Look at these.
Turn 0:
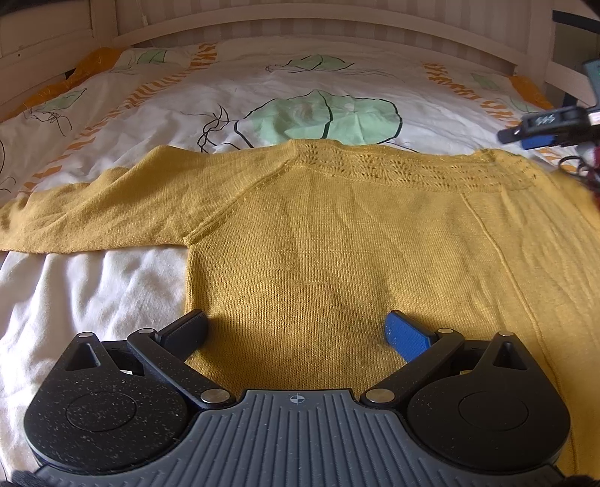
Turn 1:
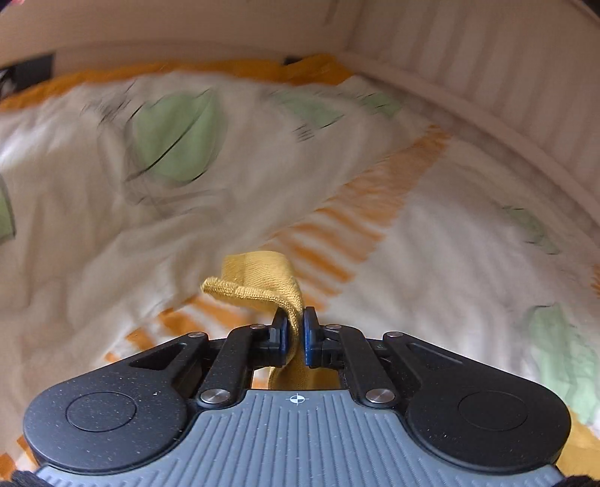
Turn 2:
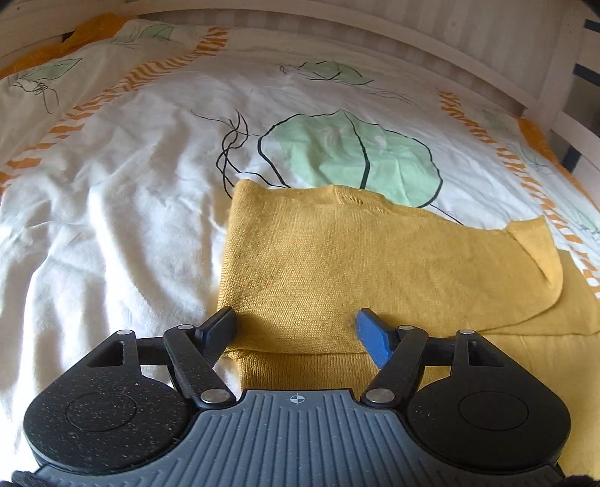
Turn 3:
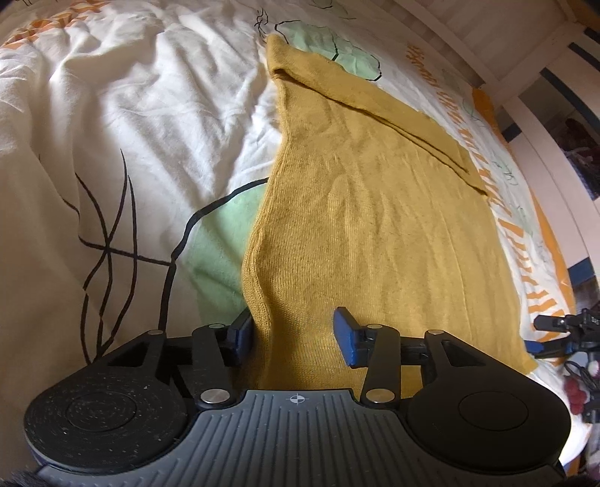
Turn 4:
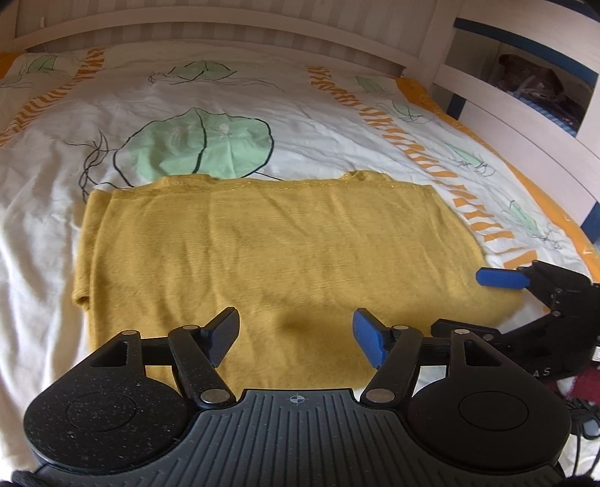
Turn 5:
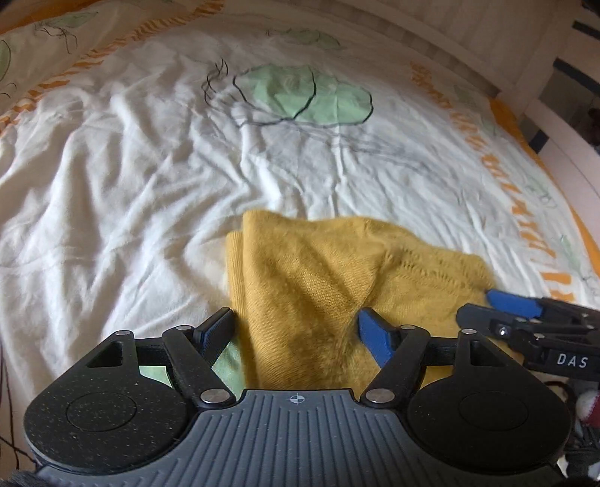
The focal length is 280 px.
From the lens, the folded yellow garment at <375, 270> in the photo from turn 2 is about 18 centimetres away.
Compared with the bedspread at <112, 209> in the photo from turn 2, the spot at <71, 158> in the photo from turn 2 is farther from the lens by 4 centimetres.
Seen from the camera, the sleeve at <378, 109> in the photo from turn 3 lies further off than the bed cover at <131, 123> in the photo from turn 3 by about 19 centimetres.
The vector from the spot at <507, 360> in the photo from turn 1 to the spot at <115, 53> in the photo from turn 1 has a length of 73 centimetres.
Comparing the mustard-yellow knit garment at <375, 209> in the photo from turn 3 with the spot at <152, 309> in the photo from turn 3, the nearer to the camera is the spot at <152, 309> in the photo from turn 3.
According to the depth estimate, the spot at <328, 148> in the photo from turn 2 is 32 centimetres from the camera.
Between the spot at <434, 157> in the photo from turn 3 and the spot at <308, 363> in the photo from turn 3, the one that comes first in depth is the spot at <308, 363> in the photo from turn 3.
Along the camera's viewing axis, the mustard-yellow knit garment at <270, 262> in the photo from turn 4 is 22 centimetres out.
